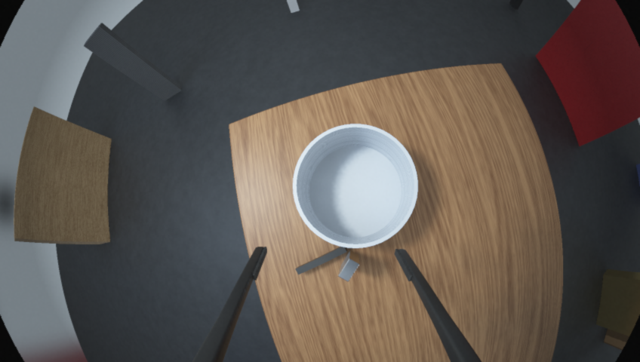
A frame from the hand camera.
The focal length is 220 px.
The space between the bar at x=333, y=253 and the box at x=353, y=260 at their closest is 0.003m.
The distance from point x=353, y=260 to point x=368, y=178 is 0.106m.
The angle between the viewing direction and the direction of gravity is 13 degrees.
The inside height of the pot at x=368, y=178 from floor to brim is 0.055m.
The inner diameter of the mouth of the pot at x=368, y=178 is 0.118m.
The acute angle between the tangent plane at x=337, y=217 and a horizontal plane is 0 degrees.
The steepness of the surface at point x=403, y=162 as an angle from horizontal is 89 degrees.
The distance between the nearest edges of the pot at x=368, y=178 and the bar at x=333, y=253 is 0.006m.
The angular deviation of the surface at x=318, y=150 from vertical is 2 degrees.
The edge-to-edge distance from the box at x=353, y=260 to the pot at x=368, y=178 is 0.011m.
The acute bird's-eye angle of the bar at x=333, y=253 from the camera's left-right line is 28 degrees.
